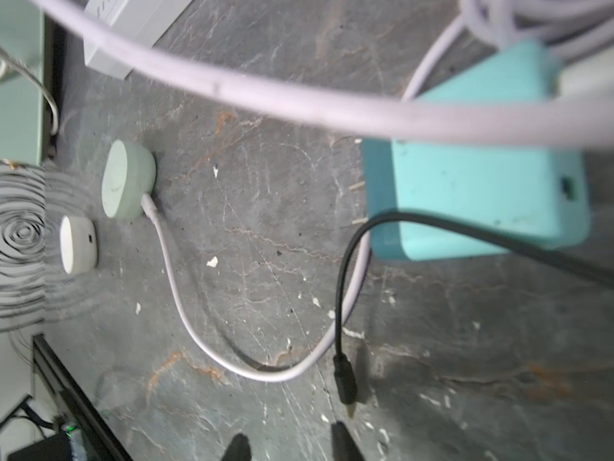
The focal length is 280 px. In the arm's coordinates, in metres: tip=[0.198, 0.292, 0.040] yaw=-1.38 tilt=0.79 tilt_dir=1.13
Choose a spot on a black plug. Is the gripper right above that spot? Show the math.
Black plug: at (344, 382)
Where the gripper would land: (337, 373)
Error right in the picture ≈ 0.004 m
Error up in the picture ≈ -0.003 m
Picture right, in the arm's axes = (cos(yaw), sin(yaw)) = (cos(-1.38), sin(-1.38)) = (0.190, -0.982)
Picture up, in the arm's axes = (-sin(yaw), cos(yaw)) = (0.982, 0.190)
Move = error right · picture right + error up · picture up = 0.004 · (0.190, -0.982) + (-0.003) · (0.982, 0.190) = (-0.002, -0.004) m
Target = tip + move = (0.198, 0.292) + (-0.002, -0.004) = (0.196, 0.288) m
Length of the move = √((-0.002)² + (-0.004)²) = 0.004 m
Lined up (within 0.02 m)? 0.004 < 0.02, so yes
